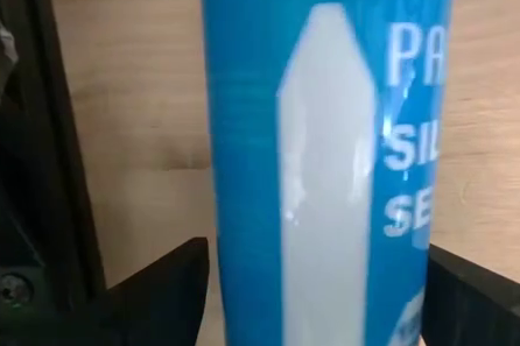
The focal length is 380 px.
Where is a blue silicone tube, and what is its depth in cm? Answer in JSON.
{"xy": [325, 53], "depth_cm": 5.9}
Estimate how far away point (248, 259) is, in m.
0.071
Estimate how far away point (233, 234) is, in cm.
7.2
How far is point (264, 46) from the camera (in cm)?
6.0
